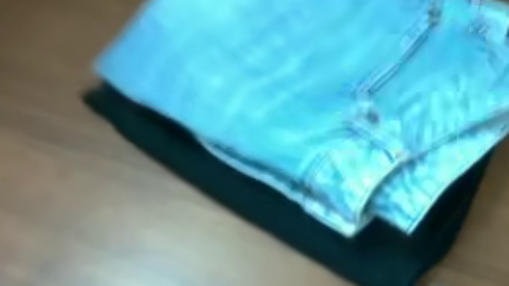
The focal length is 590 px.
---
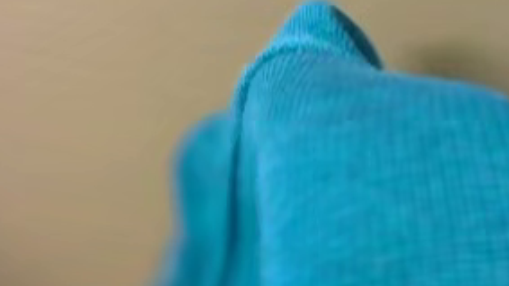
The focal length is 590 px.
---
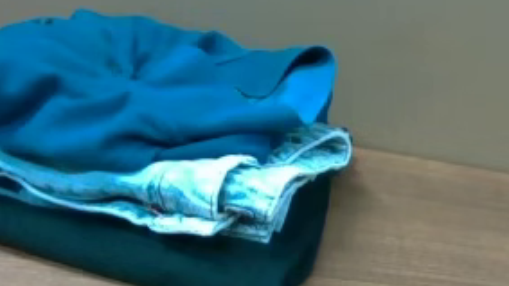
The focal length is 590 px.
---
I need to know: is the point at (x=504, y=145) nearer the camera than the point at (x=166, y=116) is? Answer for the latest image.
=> No
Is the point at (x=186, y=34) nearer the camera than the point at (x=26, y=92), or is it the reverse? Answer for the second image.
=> The point at (x=186, y=34)
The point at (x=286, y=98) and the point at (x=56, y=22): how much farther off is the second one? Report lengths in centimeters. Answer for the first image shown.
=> 15.9 centimetres
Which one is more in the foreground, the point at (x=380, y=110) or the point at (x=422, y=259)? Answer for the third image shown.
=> The point at (x=422, y=259)
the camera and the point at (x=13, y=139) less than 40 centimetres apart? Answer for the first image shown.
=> No
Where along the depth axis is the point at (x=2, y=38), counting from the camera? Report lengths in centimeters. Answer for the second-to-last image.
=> 25.2 centimetres
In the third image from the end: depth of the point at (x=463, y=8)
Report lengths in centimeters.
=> 44.3 centimetres
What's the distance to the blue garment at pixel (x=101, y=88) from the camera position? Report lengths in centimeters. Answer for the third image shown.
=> 42.6 centimetres
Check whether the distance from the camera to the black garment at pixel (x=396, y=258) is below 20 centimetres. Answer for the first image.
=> No
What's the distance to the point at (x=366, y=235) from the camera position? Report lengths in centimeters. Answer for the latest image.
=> 46.3 centimetres
